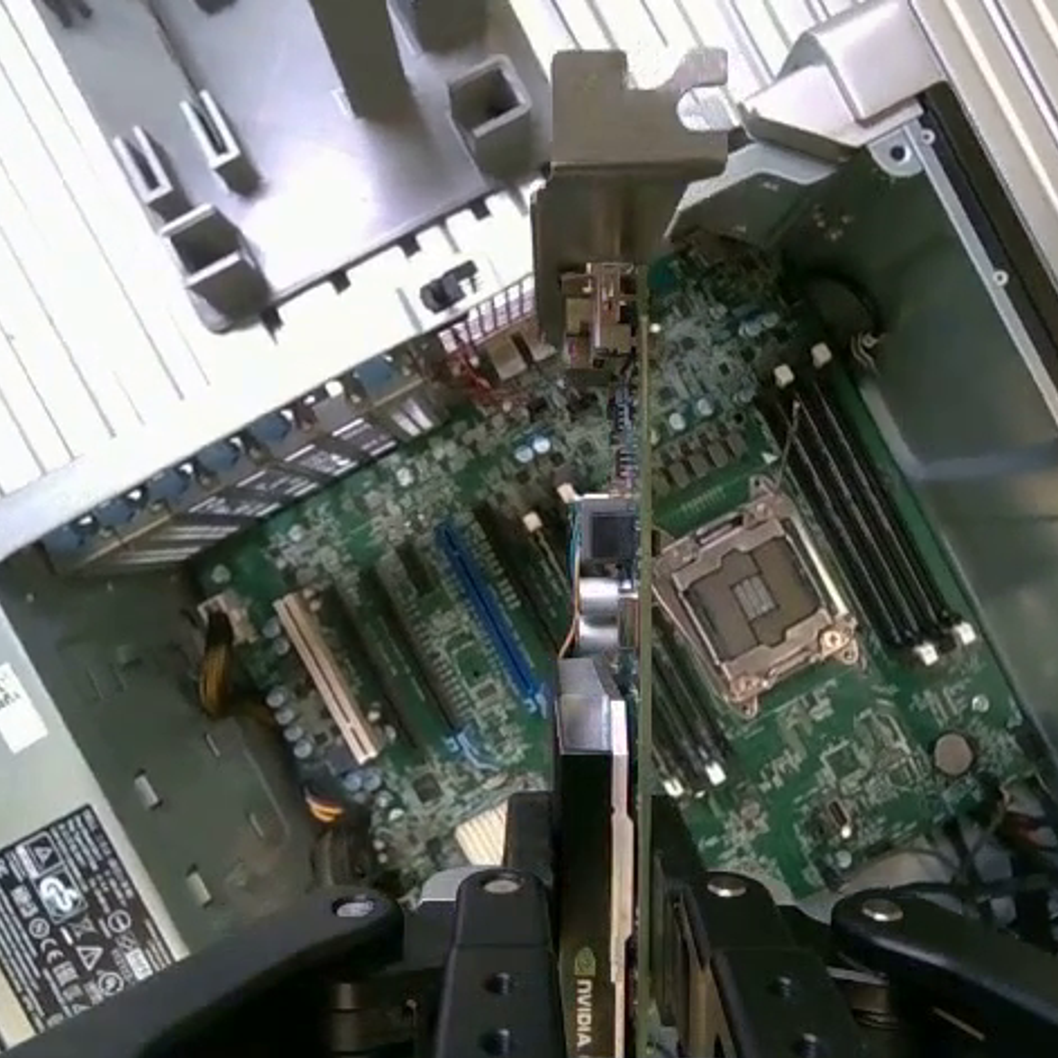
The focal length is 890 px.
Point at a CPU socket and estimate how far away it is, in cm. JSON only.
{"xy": [746, 589], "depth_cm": 42.4}
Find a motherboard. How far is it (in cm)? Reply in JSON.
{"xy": [836, 713], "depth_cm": 42.7}
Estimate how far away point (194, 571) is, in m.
0.419
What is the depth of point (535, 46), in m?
0.437
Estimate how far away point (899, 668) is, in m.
0.426
